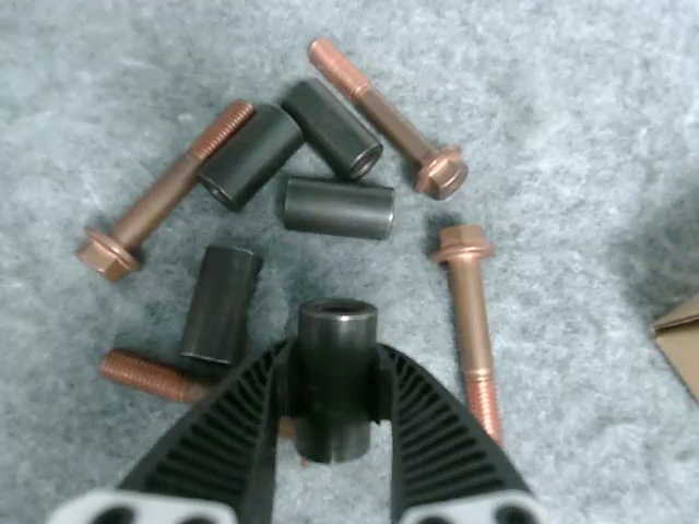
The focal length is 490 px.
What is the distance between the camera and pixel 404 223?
0.17 m

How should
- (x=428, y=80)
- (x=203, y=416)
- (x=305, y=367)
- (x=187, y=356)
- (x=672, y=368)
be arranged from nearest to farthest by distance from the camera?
(x=203, y=416), (x=305, y=367), (x=187, y=356), (x=672, y=368), (x=428, y=80)

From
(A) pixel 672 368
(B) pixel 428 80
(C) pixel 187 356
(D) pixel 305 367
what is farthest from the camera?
(B) pixel 428 80

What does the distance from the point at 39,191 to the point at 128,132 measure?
0.111 ft

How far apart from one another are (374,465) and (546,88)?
0.15 m

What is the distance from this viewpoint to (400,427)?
95 millimetres

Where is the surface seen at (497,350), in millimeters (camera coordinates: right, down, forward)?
(43, 28, 157)

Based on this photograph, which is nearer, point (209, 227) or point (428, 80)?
point (209, 227)

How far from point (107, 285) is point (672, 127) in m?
0.21

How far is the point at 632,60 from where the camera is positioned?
0.19 m

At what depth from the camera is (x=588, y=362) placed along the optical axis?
0.16m

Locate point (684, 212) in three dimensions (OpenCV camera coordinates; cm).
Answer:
(11.4, -1.8, 17.5)

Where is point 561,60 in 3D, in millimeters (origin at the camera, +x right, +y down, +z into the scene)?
(77, -78, 190)

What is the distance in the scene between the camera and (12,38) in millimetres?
176

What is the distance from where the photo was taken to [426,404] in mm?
102

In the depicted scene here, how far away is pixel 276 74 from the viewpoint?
0.18m

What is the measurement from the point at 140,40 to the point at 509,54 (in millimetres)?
137

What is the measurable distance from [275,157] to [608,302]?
0.392 ft

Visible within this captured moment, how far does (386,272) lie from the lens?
162 mm

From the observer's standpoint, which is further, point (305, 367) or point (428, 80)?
point (428, 80)

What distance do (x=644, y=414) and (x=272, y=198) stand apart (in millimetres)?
138

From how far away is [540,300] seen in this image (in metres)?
0.16

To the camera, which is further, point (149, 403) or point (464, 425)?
point (149, 403)
